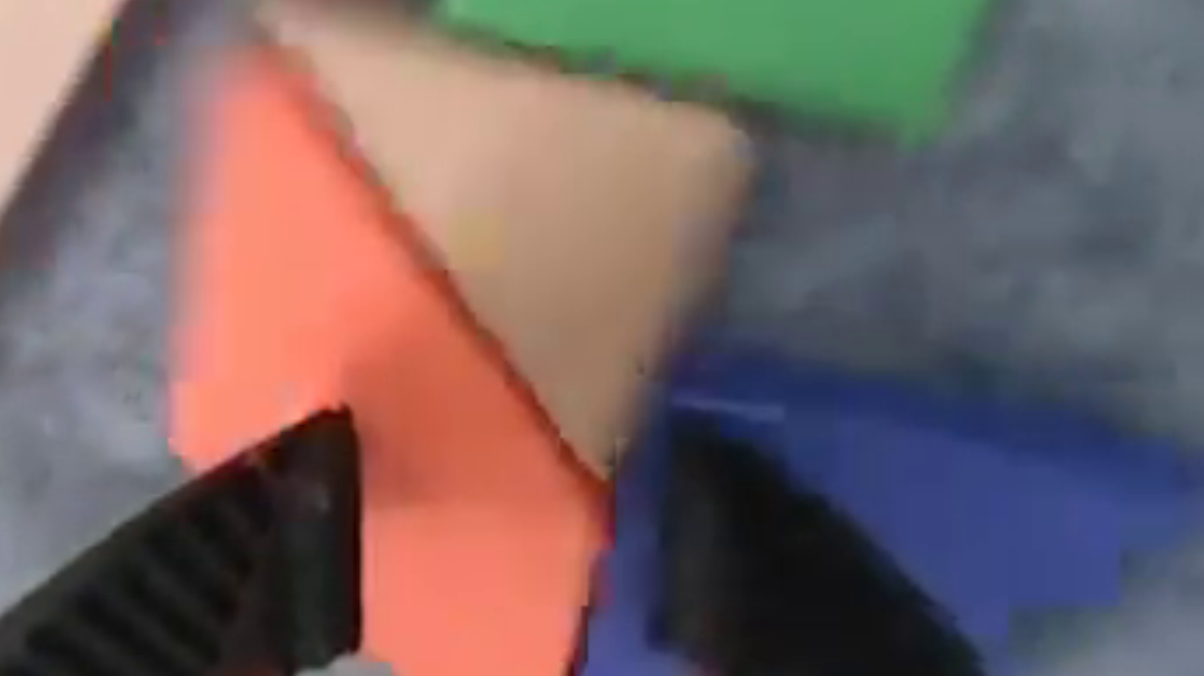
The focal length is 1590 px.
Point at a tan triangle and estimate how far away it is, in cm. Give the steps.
Position in the image: (575, 197)
Opposite edges: (427, 245), (639, 90)
Span in the image = √((639 - 427)² + (245 - 90)²) = 263 px
Real span ≈ 1.9 cm
Distance from the camera = focal length · real span / span in the image = 1590 · 1.9 / 263 = 11.5 cm
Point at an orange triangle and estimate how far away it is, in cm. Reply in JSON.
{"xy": [313, 299], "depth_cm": 12.1}
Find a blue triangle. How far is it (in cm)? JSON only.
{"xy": [1020, 509], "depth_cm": 12.4}
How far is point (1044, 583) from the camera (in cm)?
12.8
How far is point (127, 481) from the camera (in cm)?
13.4
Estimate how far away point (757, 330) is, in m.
0.122
